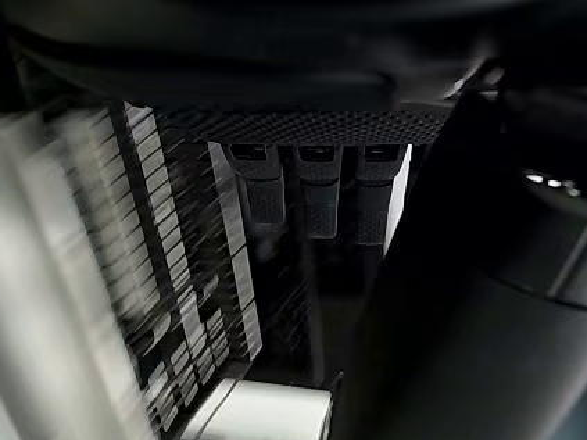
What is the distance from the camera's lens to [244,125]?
96mm

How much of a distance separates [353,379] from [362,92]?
56mm

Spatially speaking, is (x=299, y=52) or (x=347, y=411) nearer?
(x=299, y=52)

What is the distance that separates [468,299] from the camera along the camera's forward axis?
59 millimetres

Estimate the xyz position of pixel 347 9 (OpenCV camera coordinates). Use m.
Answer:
(0.007, -0.026, 0.053)

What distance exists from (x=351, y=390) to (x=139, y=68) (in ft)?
0.23

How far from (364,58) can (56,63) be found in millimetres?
46

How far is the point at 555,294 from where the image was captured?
5.2 centimetres

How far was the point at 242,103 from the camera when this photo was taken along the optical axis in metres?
0.07

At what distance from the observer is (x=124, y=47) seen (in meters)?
0.07

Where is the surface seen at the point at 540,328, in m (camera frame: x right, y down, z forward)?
(0.035, 0.016, 0.056)

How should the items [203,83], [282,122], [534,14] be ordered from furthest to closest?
[282,122]
[203,83]
[534,14]

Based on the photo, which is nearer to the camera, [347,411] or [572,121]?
[572,121]

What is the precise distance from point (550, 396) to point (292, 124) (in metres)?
0.07

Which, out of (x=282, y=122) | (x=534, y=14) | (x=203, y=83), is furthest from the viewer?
(x=282, y=122)

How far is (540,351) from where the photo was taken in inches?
2.28

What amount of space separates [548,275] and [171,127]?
0.247ft

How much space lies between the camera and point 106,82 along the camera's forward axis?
71mm

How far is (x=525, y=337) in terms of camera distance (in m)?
0.06

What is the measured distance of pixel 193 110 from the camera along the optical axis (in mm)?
82

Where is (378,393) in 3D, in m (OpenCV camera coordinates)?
(0.016, 0.032, 0.076)

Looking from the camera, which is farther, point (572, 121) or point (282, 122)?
point (282, 122)

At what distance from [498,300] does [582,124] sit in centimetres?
2.6
